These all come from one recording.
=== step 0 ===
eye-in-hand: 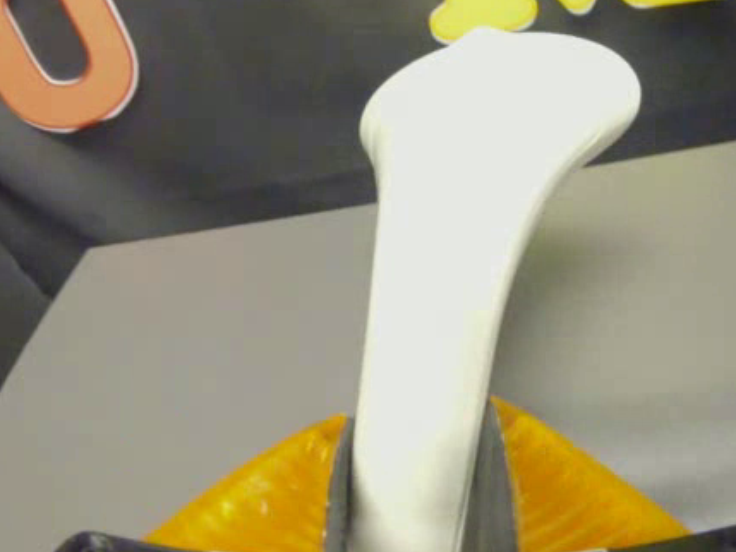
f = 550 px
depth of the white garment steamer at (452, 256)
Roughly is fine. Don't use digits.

one hundred forty-four millimetres

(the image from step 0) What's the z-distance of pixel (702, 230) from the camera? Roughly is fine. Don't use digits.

two hundred fifty-nine millimetres

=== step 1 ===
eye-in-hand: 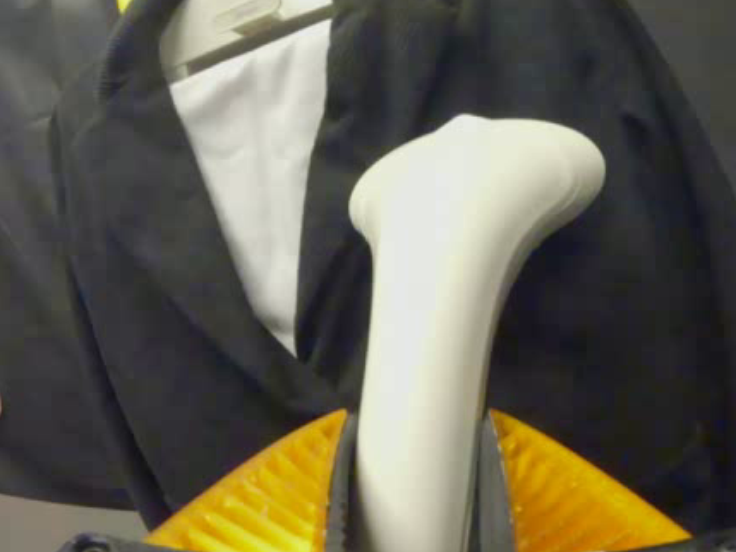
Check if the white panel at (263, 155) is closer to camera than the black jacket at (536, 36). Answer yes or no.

no

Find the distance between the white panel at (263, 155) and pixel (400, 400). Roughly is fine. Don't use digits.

one hundred ninety-seven millimetres

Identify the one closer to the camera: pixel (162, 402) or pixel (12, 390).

pixel (162, 402)

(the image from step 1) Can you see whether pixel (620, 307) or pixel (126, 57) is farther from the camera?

pixel (126, 57)

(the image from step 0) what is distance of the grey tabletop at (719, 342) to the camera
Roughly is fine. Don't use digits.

two hundred five millimetres

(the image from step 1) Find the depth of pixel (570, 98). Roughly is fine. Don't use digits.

two hundred thirty-five millimetres

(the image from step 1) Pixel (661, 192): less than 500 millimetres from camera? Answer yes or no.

yes

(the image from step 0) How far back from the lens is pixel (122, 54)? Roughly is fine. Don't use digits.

six hundred eleven millimetres

